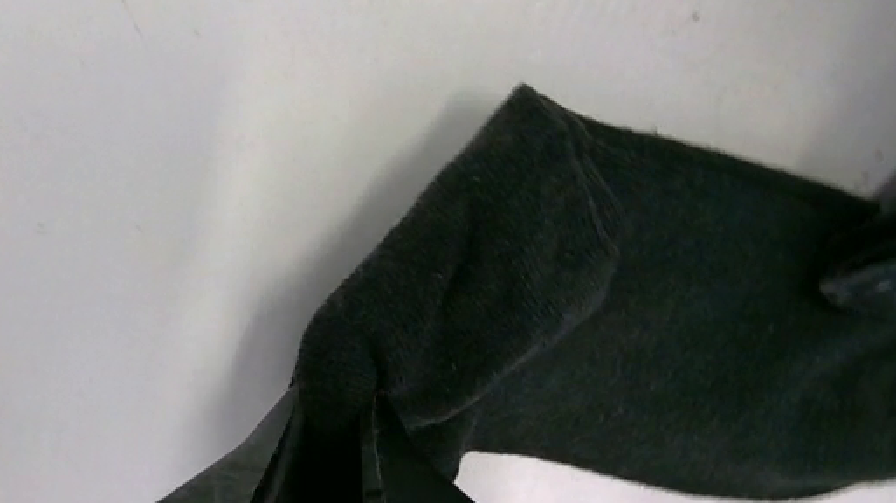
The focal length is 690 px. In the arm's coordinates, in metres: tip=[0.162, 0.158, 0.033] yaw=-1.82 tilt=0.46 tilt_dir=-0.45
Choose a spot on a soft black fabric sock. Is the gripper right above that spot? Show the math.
Soft black fabric sock: pixel (594, 299)
Where the gripper would land: (337, 403)
Error right in the picture ≈ 0.061 m
Error up in the picture ≈ 0.017 m
Picture right, in the arm's axes = (cos(yaw), sin(yaw)) = (cos(-1.82), sin(-1.82)) = (-0.247, -0.969)
Picture up, in the arm's axes = (-sin(yaw), cos(yaw)) = (0.969, -0.247)
Move = error right * picture right + error up * picture up = 0.061 * (-0.247, -0.969) + 0.017 * (0.969, -0.247) = (0.001, -0.063) m
New position = tip + move = (0.162, 0.158) + (0.001, -0.063) = (0.163, 0.095) m
Distance to move = sqrt(0.001^2 + (-0.063)^2) = 0.063 m
Lined up (within 0.02 m)? 0.063 >= 0.02, so no
